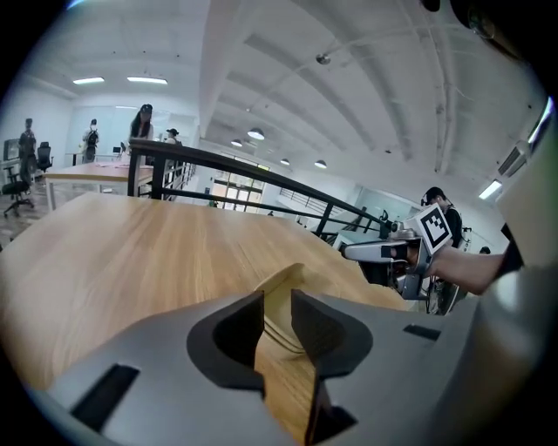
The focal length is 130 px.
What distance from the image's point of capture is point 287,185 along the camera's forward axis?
90.3 centimetres

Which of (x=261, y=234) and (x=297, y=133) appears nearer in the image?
(x=261, y=234)

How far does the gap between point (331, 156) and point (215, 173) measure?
574.6 centimetres

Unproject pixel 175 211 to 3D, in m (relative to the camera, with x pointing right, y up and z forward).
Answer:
(-0.403, 0.056, 0.449)

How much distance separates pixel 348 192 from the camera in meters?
5.70

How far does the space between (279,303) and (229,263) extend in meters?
0.15

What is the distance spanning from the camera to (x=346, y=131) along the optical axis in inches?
153.40

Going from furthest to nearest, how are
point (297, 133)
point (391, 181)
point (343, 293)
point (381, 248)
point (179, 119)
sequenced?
point (297, 133) → point (391, 181) → point (179, 119) → point (343, 293) → point (381, 248)

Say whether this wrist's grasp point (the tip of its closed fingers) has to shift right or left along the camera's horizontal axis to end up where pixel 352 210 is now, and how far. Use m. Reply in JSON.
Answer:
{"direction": "right", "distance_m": 0.943}

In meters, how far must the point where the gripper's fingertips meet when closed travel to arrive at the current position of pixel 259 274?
0.21

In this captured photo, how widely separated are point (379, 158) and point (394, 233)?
6.19m

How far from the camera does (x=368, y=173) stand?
4781 mm

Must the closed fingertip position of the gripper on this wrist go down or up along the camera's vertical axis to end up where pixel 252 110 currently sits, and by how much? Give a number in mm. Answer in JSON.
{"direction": "up", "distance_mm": 4264}

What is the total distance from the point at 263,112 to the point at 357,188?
16.612ft

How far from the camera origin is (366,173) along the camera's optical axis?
4847 millimetres

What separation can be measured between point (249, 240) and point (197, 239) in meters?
0.17

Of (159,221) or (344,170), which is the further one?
(344,170)

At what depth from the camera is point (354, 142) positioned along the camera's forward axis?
14.197 feet

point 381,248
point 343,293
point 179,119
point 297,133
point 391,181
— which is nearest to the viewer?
point 381,248

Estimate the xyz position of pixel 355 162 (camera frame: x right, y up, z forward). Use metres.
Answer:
(3.485, 2.807, 5.066)

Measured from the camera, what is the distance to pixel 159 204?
0.45 meters

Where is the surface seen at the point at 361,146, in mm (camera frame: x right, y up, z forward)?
(3461, 3233, 4416)

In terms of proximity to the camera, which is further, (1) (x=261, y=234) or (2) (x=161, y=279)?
(1) (x=261, y=234)

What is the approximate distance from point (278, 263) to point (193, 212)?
0.40m

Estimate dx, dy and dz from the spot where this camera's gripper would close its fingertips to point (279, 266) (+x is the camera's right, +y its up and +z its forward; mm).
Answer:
(-2, -64, 250)

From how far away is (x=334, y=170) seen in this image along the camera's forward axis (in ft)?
19.36

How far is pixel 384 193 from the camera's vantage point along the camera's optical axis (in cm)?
466.8
